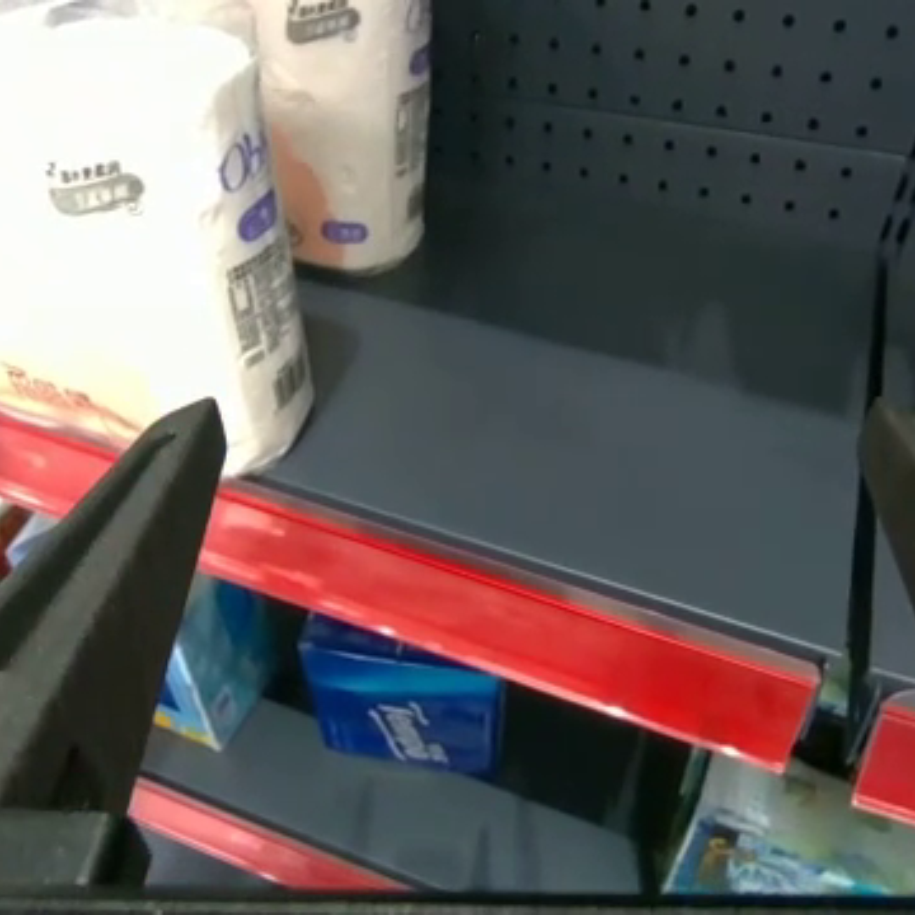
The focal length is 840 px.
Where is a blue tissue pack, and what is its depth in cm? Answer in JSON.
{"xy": [410, 710], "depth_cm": 57.2}
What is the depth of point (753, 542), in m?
0.311
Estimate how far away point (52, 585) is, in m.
0.089
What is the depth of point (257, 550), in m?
0.338
